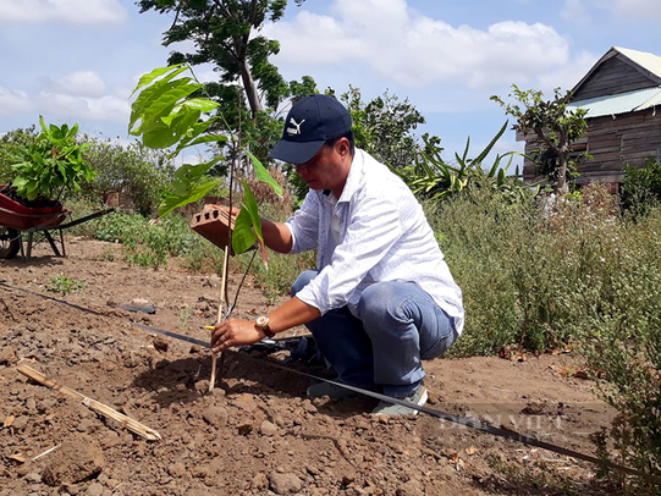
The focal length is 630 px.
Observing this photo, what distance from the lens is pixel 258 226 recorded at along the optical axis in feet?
7.79

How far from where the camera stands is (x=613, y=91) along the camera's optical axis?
19.8m

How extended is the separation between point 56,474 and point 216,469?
22.0 inches

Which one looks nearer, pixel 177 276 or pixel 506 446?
pixel 506 446

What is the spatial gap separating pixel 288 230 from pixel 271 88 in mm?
15313

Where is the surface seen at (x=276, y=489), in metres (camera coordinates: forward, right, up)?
(2.11, -0.18, -0.81)

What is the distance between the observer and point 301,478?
2.20 meters

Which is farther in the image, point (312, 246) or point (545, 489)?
point (312, 246)

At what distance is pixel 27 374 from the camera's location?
2910 mm

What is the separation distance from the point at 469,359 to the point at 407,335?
5.08 feet

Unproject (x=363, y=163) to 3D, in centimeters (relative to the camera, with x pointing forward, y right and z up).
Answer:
(275, 14, 37)

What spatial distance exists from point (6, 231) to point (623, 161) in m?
15.4

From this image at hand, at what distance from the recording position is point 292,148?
102 inches

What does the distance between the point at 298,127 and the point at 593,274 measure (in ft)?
9.79

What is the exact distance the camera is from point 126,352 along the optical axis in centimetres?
333

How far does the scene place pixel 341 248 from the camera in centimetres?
253

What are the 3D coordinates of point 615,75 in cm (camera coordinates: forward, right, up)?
(1977, 894, 543)

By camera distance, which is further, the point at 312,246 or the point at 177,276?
the point at 177,276

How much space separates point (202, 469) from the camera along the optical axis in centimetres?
221

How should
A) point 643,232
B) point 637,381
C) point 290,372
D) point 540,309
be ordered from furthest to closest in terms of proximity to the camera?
point 643,232 > point 540,309 > point 290,372 > point 637,381

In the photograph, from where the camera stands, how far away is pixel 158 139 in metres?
2.37

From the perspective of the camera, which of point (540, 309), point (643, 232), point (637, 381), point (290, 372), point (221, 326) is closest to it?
point (637, 381)

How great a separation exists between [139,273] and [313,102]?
448cm
